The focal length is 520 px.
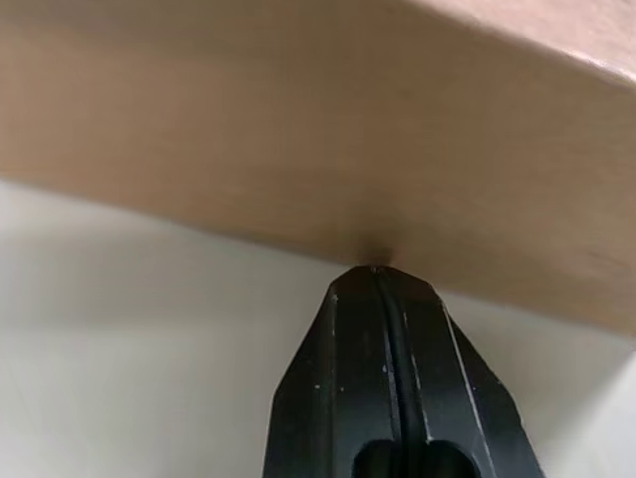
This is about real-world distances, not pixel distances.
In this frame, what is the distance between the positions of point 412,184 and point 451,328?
2.1cm

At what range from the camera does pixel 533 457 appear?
0.056 meters

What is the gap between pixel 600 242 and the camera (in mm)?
75

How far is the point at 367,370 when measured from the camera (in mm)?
62

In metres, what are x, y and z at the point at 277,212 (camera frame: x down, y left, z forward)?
(-0.004, 0.006, 0.083)

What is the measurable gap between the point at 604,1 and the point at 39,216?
9.0 centimetres

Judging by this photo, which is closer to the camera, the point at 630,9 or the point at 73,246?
the point at 630,9

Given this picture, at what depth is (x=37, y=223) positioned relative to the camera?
0.294 feet

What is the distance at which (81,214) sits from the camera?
91mm

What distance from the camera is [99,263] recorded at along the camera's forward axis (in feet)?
0.293

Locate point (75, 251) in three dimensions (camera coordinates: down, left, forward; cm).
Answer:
(0.2, 4.2, 8.9)

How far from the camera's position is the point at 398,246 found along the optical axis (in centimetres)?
8.8

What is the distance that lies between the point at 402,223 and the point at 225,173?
0.092ft

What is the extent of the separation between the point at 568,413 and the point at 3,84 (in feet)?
0.376

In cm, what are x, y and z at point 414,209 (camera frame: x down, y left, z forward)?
(-0.4, -1.4, 7.7)

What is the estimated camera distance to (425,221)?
0.079 meters

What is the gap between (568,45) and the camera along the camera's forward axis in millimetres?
50

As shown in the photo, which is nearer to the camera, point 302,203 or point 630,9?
point 630,9

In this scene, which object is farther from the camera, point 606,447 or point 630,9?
point 606,447

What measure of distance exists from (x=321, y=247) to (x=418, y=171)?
0.097 feet

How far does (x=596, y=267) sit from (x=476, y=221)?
2.5 cm
